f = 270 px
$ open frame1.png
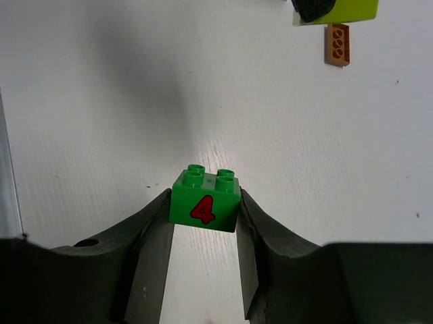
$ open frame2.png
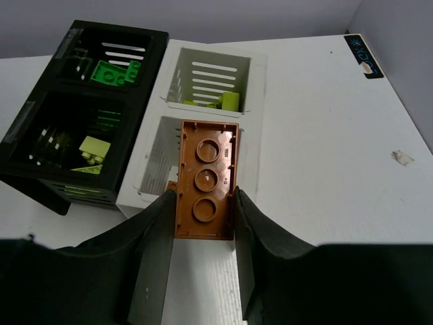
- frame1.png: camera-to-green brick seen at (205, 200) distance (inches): 5
